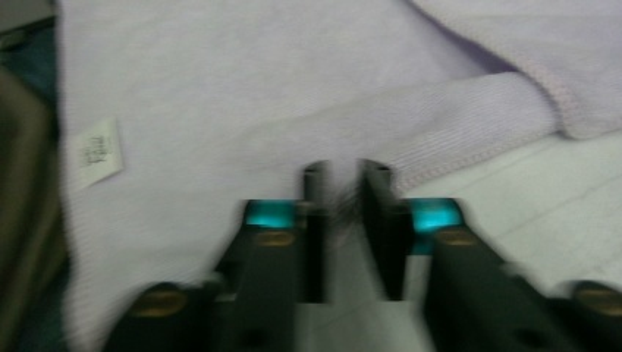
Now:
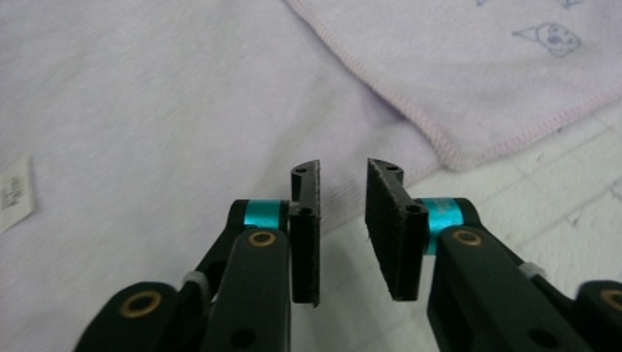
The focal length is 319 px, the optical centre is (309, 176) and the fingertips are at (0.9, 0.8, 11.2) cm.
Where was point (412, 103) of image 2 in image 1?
[535, 59]
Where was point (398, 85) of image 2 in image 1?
[513, 40]
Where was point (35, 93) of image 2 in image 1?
[114, 58]
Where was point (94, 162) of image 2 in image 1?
[173, 124]
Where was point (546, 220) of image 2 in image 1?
out of view
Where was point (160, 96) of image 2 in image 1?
[237, 59]
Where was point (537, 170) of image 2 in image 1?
out of view
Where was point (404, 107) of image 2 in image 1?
[524, 64]
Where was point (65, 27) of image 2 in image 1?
out of view
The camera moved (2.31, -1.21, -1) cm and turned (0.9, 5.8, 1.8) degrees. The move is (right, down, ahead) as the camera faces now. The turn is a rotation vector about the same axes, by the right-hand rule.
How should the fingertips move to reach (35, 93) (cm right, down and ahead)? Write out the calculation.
In image 1: (114, 58)
Lens distortion: small
With the camera's turn undone = (114, 58) rotated by (-0.9, -5.8, -1.8) degrees = (64, 63)
Shift in y = 63 - 93 = -30 px
Pixels from centre = 63 - 176 = -113 px
Depth = (focal length · move down - pixels from centre · move ahead) / shift = (319 · (-1.21) - (-113) · (-1)) / (-30) = (-385.99 - 113) / (-30) = -498.99 / (-30) = 16.6 cm
Right of the camera ≈ -14.4 cm
Down from the camera ≈ -4.4 cm
From the fingertips = (right, down, depth) - fingertips = (-14.4, -4.4, 16.6) - (0.9, 0.8, 11.2) = (-15.3, -5.2, 5.4) cm
Would closing now pinch that exact spot? no
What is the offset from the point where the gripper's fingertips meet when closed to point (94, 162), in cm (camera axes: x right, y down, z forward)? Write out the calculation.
In image 1: (173, 124)
Lens distortion: small
With the camera's turn undone = (173, 124) rotated by (-0.9, -5.8, -1.8) degrees = (132, 132)
Shift in x = 132 - 94 = 38 px
Pixels from centre = 132 - 309 = -177 px
Depth = (focal length · move right - pixels from centre · move ahead) / shift = (319 · 2.31 - (-177) · (-1)) / 38 = (736.89 - 177) / 38 = 559.89 / 38 = 14.7 cm
Right of the camera = (x - centre x) · depth / focal length = (94 - 309) · 14.7 / 319 = -9.9 cm
Down from the camera = (y - centre y) · depth / focal length = (162 - 176) · 14.7 / 319 = -0.6 cm
From the fingertips = (right, down, depth) - fingertips = (-9.9, -0.6, 14.7) - (0.9, 0.8, 11.2) = (-10.8, -1.4, 3.5) cm
Would closing now pinch that exact spot? no
